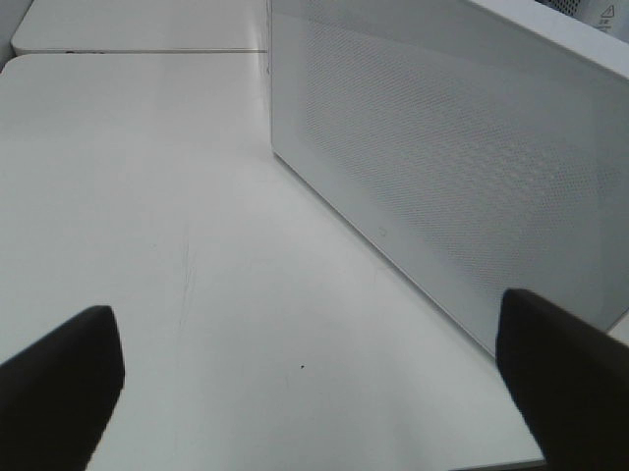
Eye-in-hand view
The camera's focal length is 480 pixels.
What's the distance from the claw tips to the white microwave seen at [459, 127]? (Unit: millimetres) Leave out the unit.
233
